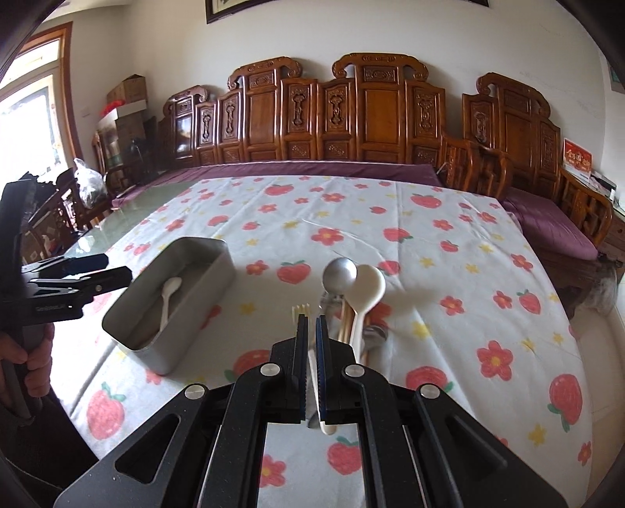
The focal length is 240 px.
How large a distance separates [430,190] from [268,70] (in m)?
1.228

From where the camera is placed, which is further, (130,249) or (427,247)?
(130,249)

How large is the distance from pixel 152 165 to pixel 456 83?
2.204 m

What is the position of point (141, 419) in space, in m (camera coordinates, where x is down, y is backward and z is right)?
(0.173, -0.176, -0.189)

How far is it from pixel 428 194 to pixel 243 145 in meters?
1.234

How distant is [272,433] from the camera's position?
7.06 inches

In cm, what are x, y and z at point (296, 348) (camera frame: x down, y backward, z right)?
(3.6, -9.7, -0.6)

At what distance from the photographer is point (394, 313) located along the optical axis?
0.920ft

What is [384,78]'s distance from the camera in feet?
3.102

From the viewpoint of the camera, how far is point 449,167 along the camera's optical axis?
2.815 feet

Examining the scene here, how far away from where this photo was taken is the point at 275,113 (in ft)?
3.979

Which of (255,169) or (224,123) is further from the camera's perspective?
(224,123)

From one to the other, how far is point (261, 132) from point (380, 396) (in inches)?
60.08

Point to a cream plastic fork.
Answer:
(301, 310)

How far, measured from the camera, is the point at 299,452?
0.164 m

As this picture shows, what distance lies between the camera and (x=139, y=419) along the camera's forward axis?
17.5 cm

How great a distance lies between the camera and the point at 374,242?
400 mm

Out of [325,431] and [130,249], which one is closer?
[325,431]
